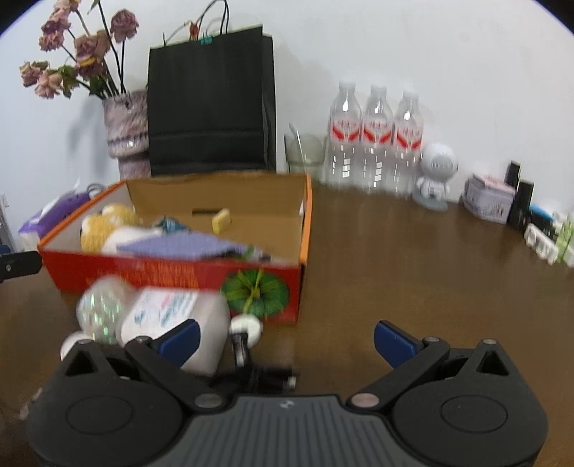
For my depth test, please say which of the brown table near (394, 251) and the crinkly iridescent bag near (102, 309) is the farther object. the brown table
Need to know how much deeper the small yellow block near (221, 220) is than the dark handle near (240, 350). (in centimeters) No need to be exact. 17 centimeters
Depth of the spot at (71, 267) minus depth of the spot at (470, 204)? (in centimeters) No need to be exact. -26 centimeters
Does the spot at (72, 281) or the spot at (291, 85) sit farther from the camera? the spot at (291, 85)
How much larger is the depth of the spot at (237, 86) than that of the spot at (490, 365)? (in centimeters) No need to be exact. 32 centimeters
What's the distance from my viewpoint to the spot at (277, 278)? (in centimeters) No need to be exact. 21 centimeters
